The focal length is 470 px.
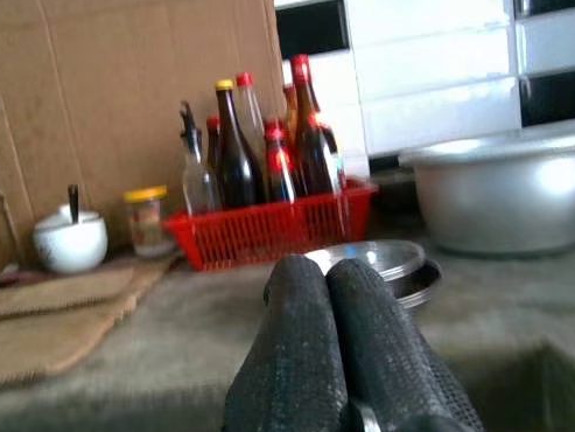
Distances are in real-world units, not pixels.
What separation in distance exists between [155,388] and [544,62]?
849 mm

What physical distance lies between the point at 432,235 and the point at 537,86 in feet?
1.463

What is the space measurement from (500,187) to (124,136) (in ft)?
2.118

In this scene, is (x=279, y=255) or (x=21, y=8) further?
(x=21, y=8)

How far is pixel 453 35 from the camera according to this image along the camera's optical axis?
2.775ft

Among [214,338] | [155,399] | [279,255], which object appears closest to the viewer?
[155,399]

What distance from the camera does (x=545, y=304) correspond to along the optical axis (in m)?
0.384

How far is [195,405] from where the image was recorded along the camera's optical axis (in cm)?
33.8

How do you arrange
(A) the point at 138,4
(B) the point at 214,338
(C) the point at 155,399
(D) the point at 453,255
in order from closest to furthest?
(C) the point at 155,399
(B) the point at 214,338
(D) the point at 453,255
(A) the point at 138,4

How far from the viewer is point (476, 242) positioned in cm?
53.2

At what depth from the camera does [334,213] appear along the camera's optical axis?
2.156 ft

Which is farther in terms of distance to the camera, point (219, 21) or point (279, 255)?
point (219, 21)

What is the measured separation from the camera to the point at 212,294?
1.854ft

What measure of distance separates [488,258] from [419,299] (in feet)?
0.654

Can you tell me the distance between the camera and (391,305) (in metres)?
0.077

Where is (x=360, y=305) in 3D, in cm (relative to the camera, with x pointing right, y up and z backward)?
(1.2, -1.4, -7.7)

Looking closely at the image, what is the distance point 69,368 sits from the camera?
1.332 ft

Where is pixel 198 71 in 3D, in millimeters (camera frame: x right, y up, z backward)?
(-157, 254, -842)

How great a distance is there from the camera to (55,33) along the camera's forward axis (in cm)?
83.6

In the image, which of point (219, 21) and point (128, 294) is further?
point (219, 21)

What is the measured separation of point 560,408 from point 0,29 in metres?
0.978

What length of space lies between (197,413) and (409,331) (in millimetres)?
309

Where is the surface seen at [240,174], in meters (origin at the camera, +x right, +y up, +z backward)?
(-0.069, 0.061, -0.697)
